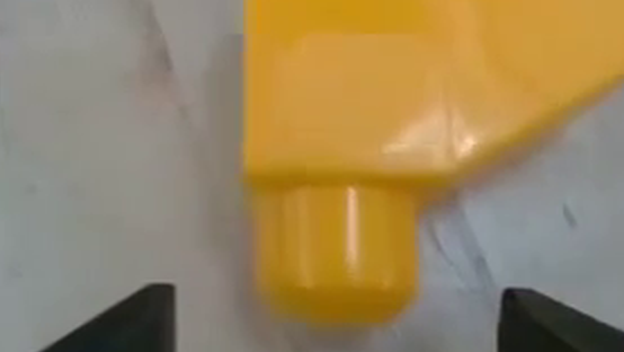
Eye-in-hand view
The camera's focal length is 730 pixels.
the spot at (37, 125)–the yellow block at (417, 66) distance (inches) = 3.0
the spot at (208, 289) camera depth (inches) = 5.3
distance the spot at (208, 289) to the spot at (485, 53) (inches) = 2.5
the spot at (37, 125) distance from lens (inches) = 5.5
camera depth of the spot at (460, 192) (inches) = 5.6
camera range to the spot at (485, 53) (inches) = 4.5
the yellow block at (417, 66) camera depth (inches) = 4.4
